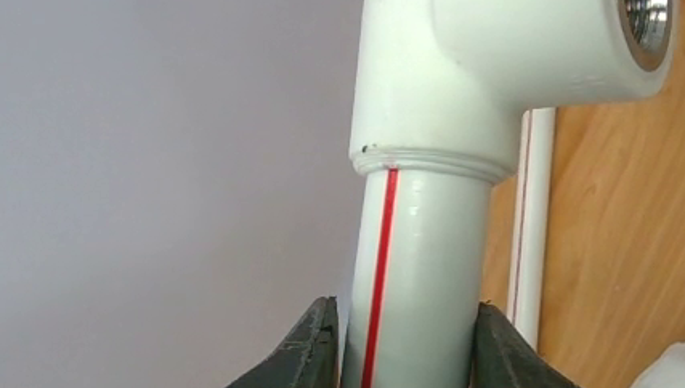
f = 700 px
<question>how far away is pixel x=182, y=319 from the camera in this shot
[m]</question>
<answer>About 0.563 m</answer>
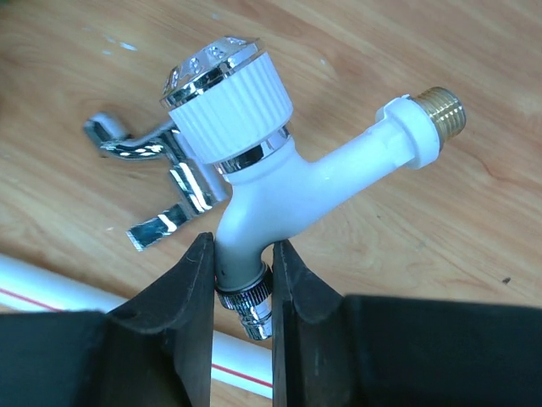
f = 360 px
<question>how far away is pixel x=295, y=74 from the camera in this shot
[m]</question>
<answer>About 0.216 m</answer>
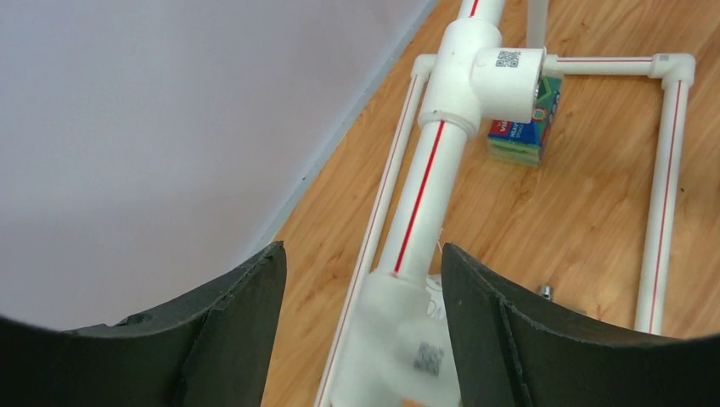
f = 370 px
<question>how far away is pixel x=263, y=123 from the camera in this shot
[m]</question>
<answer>About 0.596 m</answer>
